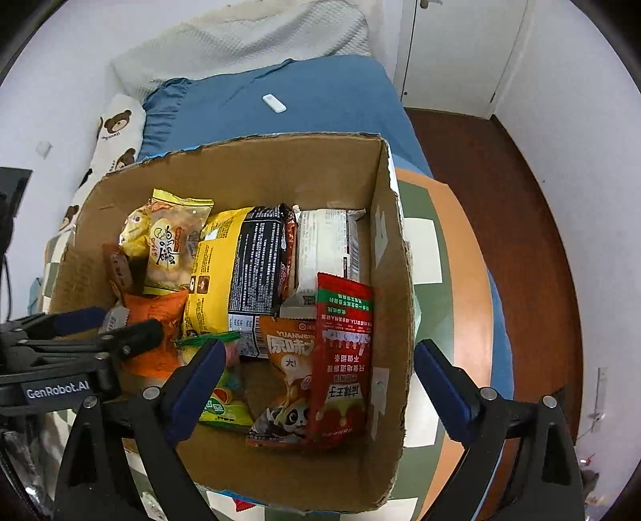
true distance the checkered green-and-white blanket at column 420, row 241 to the small white remote at column 274, row 103 (cm) = 90.8
the black pack at column 261, row 261 distance from lens (cm) = 20.2
the big yellow pack at column 216, row 277 camera depth (cm) = 20.3
the red sachet at column 344, row 357 depth estimate (cm) = 17.2
the green candy bag at column 224, row 401 z-depth (cm) = 17.6
the checkered green-and-white blanket at column 420, row 241 depth value (cm) = 22.0
range to the small white remote at column 274, row 103 (cm) = 80.9
the orange panda pack at column 289, row 381 range from camera (cm) = 15.4
